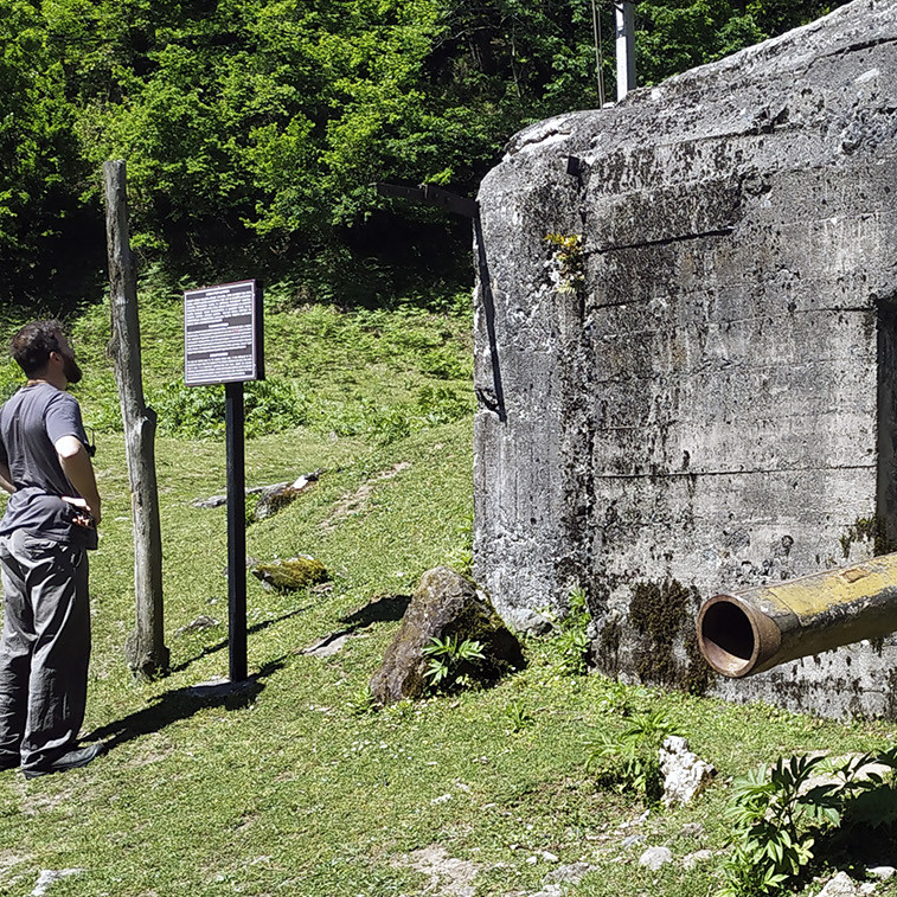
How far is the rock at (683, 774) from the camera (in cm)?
467.6
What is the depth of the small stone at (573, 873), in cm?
419.5
